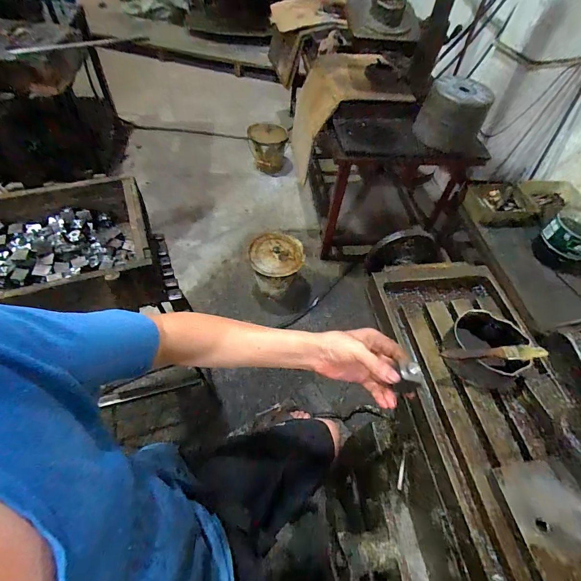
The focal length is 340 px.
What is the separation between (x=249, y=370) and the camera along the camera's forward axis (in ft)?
4.587

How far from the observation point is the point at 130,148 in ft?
7.167

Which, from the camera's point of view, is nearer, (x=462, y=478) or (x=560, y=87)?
(x=462, y=478)

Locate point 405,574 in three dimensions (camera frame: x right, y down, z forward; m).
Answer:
(0.174, 0.431, 0.511)

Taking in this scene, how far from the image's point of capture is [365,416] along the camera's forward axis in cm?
132.0

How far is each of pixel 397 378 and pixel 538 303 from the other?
1.115 meters

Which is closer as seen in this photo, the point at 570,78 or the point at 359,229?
the point at 570,78

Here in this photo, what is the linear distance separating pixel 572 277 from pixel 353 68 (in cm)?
130.5

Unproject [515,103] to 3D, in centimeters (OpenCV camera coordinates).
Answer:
(115.4, -95.5, 172.5)

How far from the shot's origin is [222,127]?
8.139 feet

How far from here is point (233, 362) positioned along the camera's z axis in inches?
17.20

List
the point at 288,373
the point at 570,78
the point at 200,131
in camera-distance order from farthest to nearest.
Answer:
the point at 200,131, the point at 570,78, the point at 288,373

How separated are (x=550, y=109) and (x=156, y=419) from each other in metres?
2.279

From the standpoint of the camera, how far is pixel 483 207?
1424 millimetres

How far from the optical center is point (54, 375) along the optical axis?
0.260 metres

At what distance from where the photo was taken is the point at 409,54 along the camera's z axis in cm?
155.9

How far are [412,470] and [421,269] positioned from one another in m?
0.355

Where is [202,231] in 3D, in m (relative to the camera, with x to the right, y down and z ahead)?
(-0.482, -0.322, 1.843)

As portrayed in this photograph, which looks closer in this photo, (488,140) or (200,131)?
(488,140)

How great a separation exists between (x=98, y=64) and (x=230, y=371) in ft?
6.426

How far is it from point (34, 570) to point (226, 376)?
121.2 cm

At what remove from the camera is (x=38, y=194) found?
2.459ft

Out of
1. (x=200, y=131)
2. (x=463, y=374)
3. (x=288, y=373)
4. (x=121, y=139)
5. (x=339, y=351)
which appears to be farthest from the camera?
(x=200, y=131)
